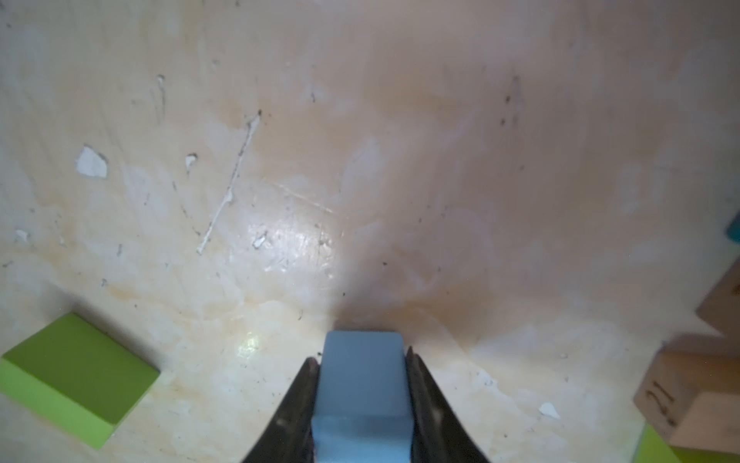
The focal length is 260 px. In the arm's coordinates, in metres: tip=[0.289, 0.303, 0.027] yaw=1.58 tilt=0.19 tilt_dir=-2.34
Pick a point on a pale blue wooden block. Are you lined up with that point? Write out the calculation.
Pale blue wooden block: at (362, 389)
Spot straight below the gripper: (364, 373)
Gap right in the image ≈ 0.001 m
Gap up in the image ≈ 0.008 m (measured in the arm's xy plane; from this camera angle, the point appears below the landing spot)
Image right, in the arm's axes = (cos(yaw), sin(yaw)) = (cos(1.58), sin(1.58)) = (-0.009, 1.000)
Image up, in the arm's axes = (-sin(yaw), cos(yaw)) = (-1.000, -0.009)
Move = gap right × image right + gap up × image up = 0.001 × (-0.009, 1.000) + 0.008 × (-1.000, -0.009) = (-0.008, 0.001) m
New position = tip + move = (0.289, 0.303) + (-0.008, 0.001) = (0.281, 0.304) m
Distance to move = √((-0.008)² + 0.001²) = 0.008 m
Lined up (within 0.02 m)? 0.008 < 0.02, so yes
